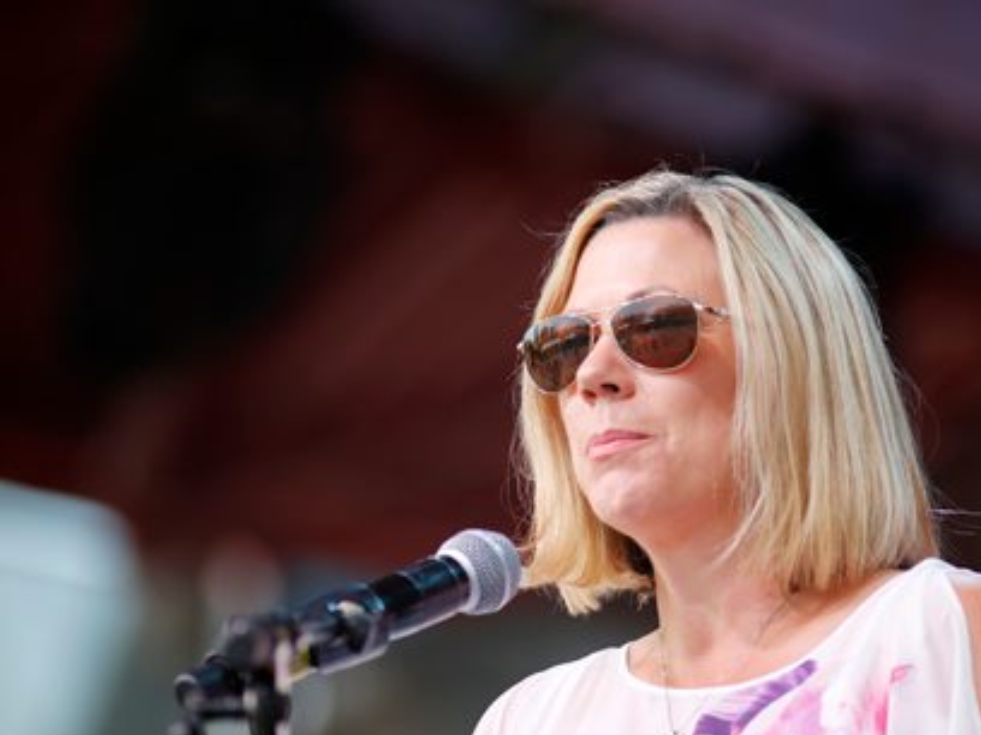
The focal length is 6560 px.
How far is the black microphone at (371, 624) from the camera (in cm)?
371.5
